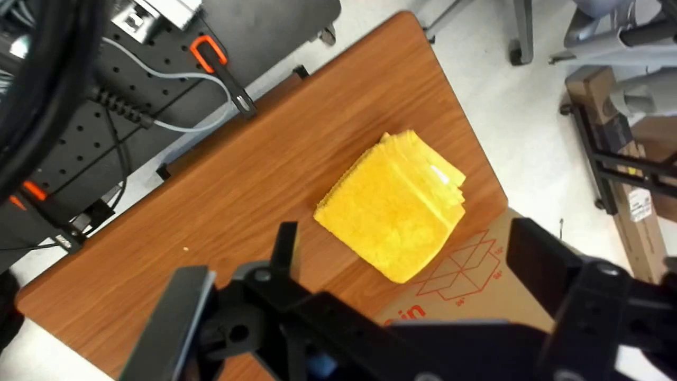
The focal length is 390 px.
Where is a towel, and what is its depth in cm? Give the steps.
Location: (391, 206)
Edge pixels: (356, 253), (440, 155)
Span in the image = sqrt((440 - 356)**2 + (253 - 155)**2) = 129 px
Actual span ~ 18.3 cm
Distance = focal length * actual span / span in the image = 390 * 18.3 / 129 = 55.3 cm
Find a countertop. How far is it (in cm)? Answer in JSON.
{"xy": [254, 174], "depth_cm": 49.4}
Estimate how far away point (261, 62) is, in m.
0.488
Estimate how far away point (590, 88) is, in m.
1.072
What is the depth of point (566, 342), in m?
0.078
